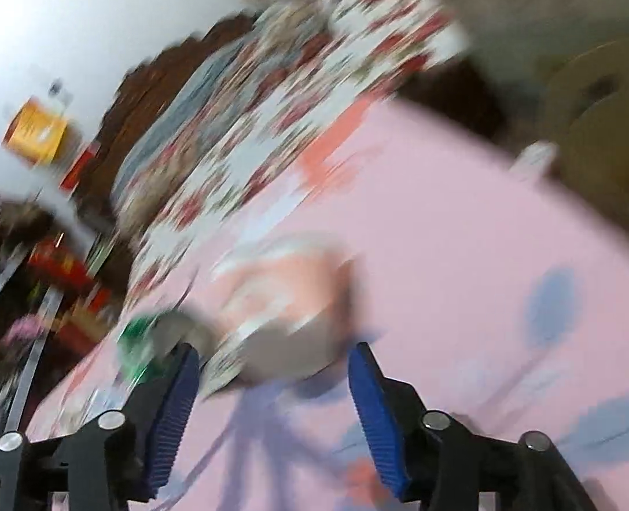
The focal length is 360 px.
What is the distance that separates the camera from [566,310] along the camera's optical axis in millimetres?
131

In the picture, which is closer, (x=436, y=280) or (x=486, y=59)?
(x=436, y=280)

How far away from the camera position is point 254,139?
1.007 metres

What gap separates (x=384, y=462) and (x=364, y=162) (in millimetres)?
306

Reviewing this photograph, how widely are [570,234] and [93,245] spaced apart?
2396 millimetres

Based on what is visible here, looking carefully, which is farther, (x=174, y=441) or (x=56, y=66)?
(x=56, y=66)

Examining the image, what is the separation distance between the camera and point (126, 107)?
193.3 cm

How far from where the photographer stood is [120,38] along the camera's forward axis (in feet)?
5.798

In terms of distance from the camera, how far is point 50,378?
1355 mm

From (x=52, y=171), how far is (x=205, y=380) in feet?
7.914

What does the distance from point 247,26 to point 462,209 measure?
2404 millimetres

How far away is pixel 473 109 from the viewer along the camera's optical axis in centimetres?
52.0

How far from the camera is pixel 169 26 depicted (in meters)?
1.868

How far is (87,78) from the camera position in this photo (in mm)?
1777

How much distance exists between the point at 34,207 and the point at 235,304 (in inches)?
92.58

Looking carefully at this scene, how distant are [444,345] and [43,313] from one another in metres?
2.142

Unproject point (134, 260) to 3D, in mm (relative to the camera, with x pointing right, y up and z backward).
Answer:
(-628, -15, -1139)

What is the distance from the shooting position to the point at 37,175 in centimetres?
184.3

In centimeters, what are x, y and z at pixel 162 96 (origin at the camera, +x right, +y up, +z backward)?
(-95.1, 104.2, -198.8)

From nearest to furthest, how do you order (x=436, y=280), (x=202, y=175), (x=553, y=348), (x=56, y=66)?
(x=553, y=348) → (x=436, y=280) → (x=202, y=175) → (x=56, y=66)

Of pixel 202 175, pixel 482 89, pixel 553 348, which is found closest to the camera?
pixel 553 348

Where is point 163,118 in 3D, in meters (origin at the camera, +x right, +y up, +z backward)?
(-0.862, 0.812, -1.848)

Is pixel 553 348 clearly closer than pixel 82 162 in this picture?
Yes
